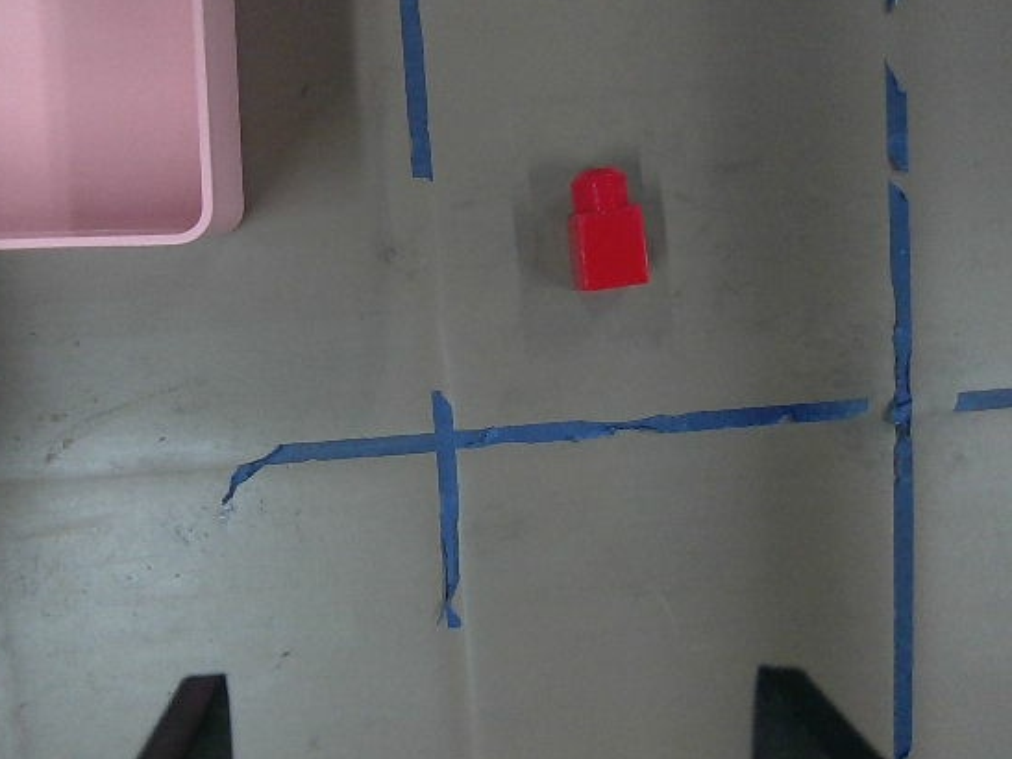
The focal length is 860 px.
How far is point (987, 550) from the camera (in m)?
0.45
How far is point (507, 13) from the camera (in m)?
0.42
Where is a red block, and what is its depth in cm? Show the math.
Position in the image: (611, 258)
Edges: (599, 168), (614, 287)
Apparent size = √((614 - 599)² + (287 - 168)²) = 120 px
Real size ≈ 5.8 cm
Depth = focal length · real size / apparent size = 860 · 5.8 / 120 = 41.6 cm
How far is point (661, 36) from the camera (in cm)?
42.1
